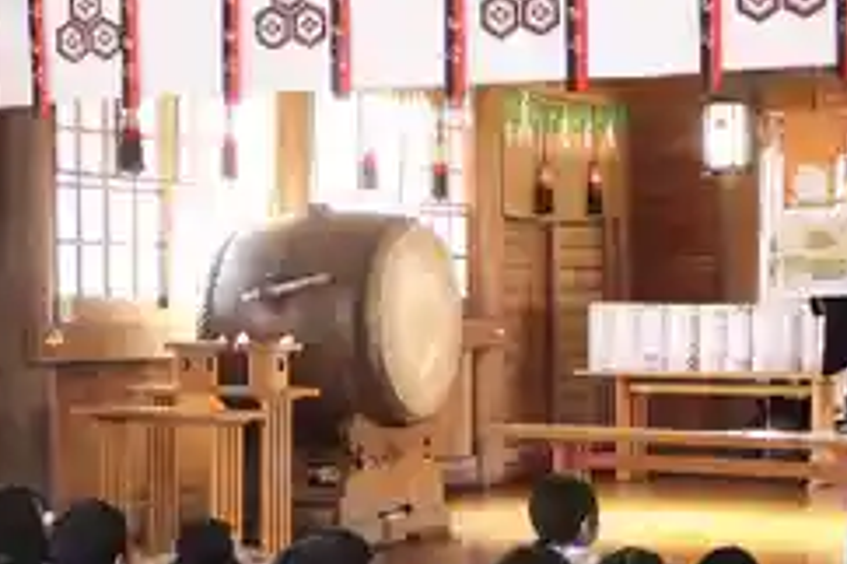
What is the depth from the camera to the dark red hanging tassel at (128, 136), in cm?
898.4
